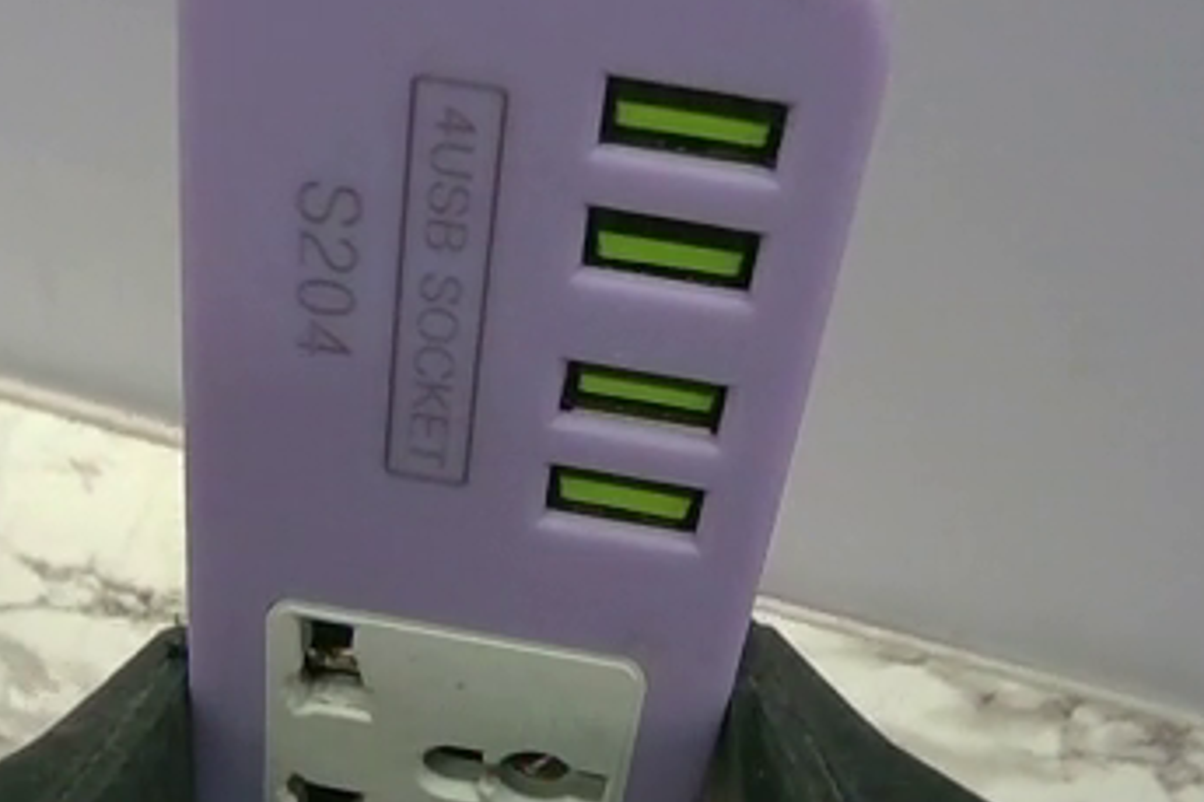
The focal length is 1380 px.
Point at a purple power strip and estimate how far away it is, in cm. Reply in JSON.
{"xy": [533, 68], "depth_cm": 9.5}
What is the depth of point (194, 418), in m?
0.112
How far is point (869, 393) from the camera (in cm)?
49.9
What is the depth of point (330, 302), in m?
0.106
